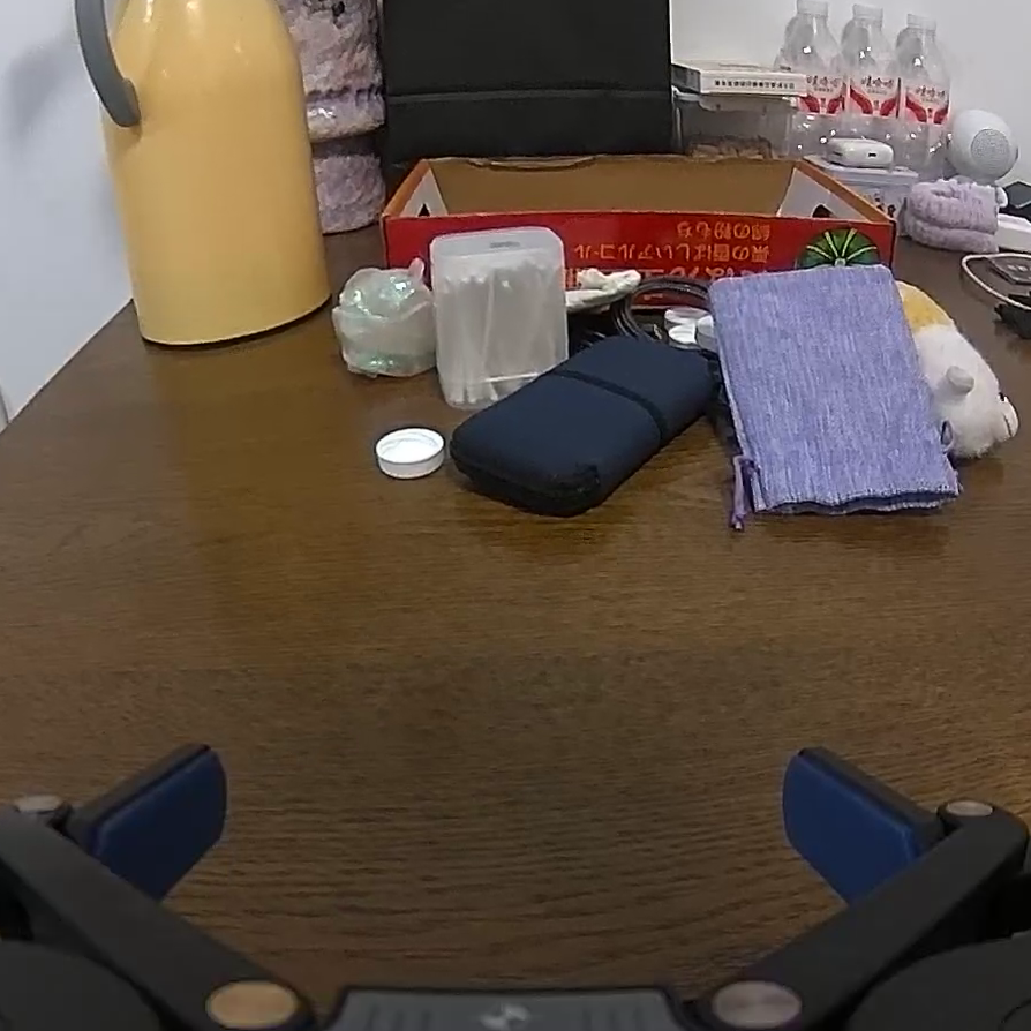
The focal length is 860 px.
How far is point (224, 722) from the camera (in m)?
0.261
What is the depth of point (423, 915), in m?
0.204
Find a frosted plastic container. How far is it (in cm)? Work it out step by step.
Position in the image: (496, 284)
Edge pixels: (435, 322), (565, 312)
Size in the image = √((565 - 435)² + (322 - 312)²) = 130 px
True size ≈ 6.4 cm
Depth = focal length × true size / size in the image = 860 × 6.4 / 130 = 42.3 cm
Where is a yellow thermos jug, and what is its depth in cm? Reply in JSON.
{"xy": [195, 81], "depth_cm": 43.4}
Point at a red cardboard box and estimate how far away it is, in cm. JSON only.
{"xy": [701, 217], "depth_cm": 47.5}
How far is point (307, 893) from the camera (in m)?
0.210
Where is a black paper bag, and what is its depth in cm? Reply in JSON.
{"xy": [528, 14], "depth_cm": 63.5}
